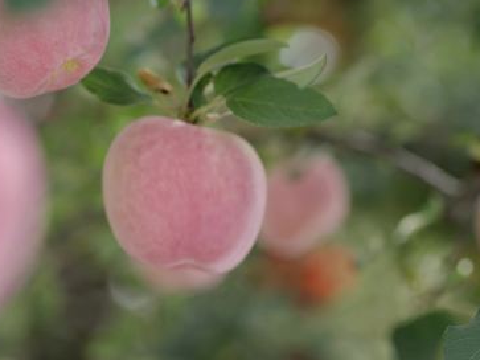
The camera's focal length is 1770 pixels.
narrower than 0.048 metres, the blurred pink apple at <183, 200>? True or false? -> False.
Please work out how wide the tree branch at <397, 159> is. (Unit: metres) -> 0.016 metres.
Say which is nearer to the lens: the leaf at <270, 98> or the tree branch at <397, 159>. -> The leaf.
